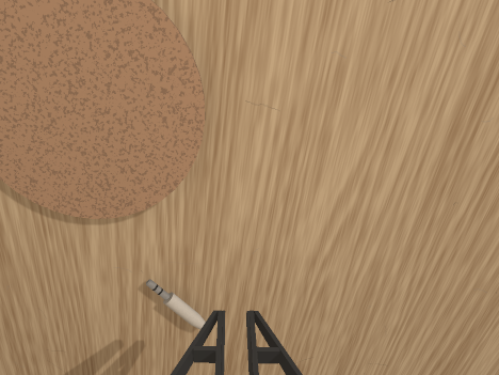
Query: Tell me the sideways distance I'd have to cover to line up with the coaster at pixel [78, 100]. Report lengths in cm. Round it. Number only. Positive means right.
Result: -6
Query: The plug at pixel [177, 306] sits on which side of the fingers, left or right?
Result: left
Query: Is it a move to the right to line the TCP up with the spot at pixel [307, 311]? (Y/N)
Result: Y
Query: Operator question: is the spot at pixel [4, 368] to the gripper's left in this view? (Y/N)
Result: Y
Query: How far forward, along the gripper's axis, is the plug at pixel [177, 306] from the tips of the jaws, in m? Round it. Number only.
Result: 0.04
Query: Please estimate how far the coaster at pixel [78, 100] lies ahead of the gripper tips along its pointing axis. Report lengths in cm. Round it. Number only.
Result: 4
